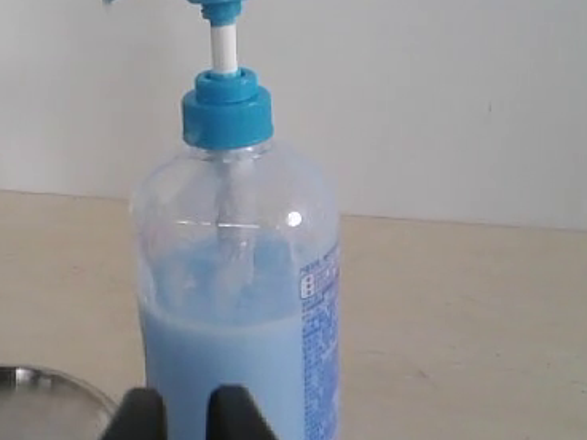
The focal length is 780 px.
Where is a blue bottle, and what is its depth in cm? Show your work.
Position in the image: (235, 217)
Opposite edges: (137, 267), (336, 243)
Apparent size = sqrt((336 - 137)**2 + (267 - 243)**2) = 200 px
Actual size ~ 7.9 cm
Distance = focal length * actual size / apparent size = 780 * 7.9 / 200 = 30.8 cm
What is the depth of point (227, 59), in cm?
28.7
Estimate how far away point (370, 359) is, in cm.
49.5
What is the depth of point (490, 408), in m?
0.444
